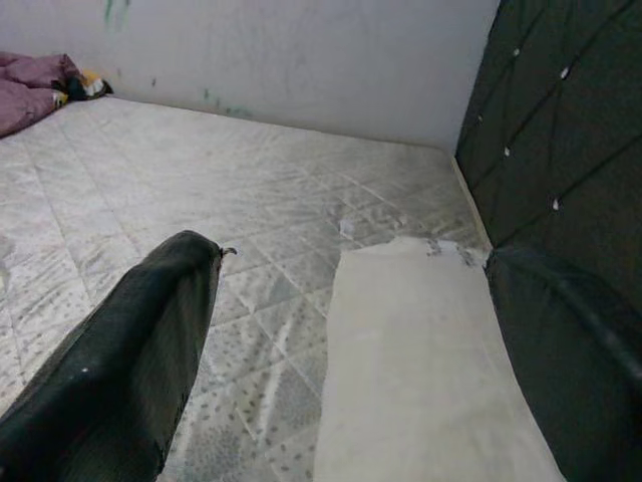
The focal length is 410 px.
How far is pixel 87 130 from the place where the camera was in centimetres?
115.3

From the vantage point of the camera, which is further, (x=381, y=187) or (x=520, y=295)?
(x=381, y=187)

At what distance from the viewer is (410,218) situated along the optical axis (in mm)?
938

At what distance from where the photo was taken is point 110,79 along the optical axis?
140.4 centimetres

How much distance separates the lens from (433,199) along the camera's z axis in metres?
1.02

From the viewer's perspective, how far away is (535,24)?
2.726 ft

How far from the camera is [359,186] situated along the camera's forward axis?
1042 mm

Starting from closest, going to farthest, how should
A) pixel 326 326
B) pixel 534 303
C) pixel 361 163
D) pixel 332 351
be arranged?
pixel 534 303 → pixel 332 351 → pixel 326 326 → pixel 361 163

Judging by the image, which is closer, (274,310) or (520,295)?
(520,295)

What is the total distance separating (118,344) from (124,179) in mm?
993

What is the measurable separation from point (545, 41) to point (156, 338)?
3.012 feet

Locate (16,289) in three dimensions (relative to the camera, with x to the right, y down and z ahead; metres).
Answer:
(-0.461, 0.079, 0.622)

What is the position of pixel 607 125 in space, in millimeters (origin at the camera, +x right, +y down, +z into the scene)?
(379, -149, 544)

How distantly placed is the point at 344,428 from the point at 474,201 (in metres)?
0.77

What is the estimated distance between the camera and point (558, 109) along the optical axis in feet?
2.23

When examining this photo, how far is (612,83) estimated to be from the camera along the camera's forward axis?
549mm

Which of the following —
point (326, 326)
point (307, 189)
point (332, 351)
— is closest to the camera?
point (332, 351)

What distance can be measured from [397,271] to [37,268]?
1.887ft

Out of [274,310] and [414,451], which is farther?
[274,310]

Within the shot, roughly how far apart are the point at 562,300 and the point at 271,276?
658 mm

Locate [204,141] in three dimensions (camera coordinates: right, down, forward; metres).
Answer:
(-0.336, -0.275, 1.176)

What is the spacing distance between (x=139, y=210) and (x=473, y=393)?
2.379 feet

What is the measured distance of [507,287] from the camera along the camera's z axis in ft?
0.30
